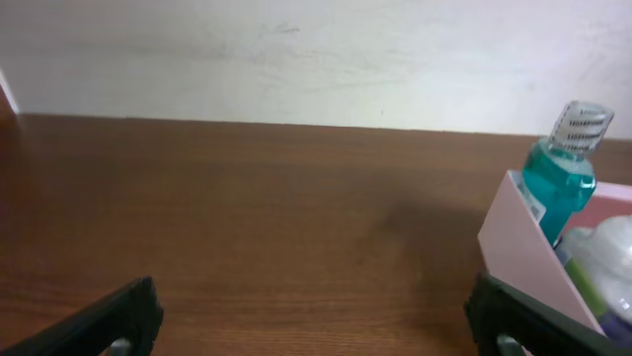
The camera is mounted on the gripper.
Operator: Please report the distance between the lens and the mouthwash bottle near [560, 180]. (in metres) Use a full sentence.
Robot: The mouthwash bottle near [560, 180] has a depth from the camera of 0.257 metres.
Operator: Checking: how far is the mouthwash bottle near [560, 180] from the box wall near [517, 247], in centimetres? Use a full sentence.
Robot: The distance from the mouthwash bottle near [560, 180] to the box wall near [517, 247] is 7.1 centimetres.
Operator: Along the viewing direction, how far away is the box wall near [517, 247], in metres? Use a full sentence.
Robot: Along the camera's viewing axis, the box wall near [517, 247] is 0.289 metres out.
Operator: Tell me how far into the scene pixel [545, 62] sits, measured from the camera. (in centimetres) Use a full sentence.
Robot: In camera coordinates, pixel [545, 62] has a depth of 56.7 centimetres.
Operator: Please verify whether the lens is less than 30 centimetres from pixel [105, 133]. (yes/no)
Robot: no
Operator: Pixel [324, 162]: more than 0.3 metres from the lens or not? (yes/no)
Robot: yes
